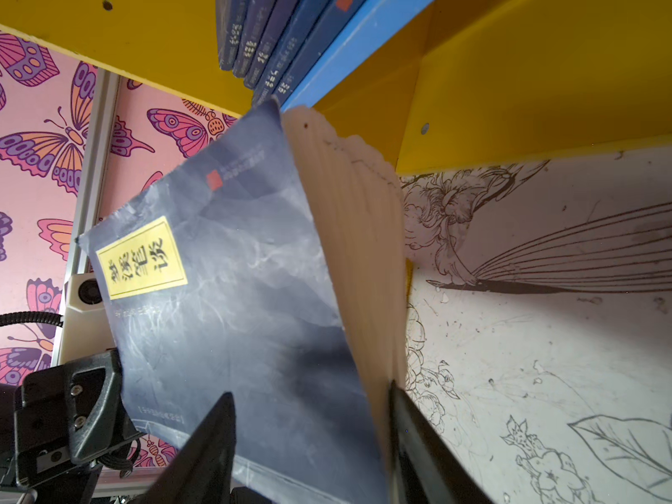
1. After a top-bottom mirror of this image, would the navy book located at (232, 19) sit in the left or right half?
Left
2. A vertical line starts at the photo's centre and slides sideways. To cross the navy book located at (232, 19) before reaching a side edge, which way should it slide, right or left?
Left
